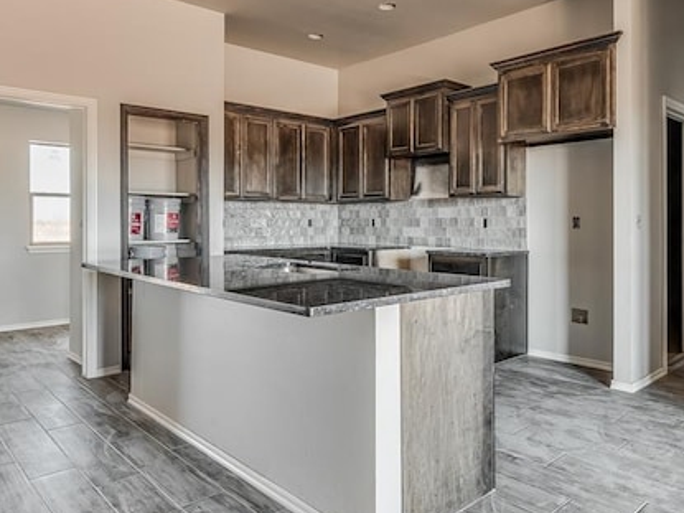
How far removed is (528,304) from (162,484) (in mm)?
3517

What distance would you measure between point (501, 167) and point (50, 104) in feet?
12.0

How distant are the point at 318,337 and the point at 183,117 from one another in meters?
3.22

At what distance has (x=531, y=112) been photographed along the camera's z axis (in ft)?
13.6

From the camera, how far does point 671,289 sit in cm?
532

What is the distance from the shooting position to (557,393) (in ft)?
12.6

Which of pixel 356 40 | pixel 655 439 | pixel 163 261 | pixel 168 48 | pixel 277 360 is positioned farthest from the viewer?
pixel 356 40

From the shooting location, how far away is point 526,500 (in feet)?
7.91

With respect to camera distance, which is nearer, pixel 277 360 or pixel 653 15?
pixel 277 360

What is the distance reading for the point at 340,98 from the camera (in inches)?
272

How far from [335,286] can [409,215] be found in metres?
3.63

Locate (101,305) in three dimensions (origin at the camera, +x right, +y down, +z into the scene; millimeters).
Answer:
(-1909, 381, 4520)

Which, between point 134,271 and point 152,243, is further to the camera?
point 152,243

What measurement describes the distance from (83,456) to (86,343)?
64.4 inches

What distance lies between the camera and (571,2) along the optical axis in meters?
4.47

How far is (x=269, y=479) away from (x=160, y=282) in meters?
1.00

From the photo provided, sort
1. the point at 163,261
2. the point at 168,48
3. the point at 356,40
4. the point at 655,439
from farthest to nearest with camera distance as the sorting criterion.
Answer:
the point at 356,40 > the point at 168,48 > the point at 163,261 > the point at 655,439

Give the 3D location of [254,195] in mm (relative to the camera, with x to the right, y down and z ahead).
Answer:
(-889, -640, 5671)

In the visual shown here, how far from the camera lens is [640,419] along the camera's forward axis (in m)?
3.32

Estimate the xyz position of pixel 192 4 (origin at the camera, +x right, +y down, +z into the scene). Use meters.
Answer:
(-1.31, -2.23, 4.76)

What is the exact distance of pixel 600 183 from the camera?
446cm

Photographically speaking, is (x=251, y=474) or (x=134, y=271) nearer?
(x=251, y=474)

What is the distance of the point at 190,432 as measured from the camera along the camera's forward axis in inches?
121
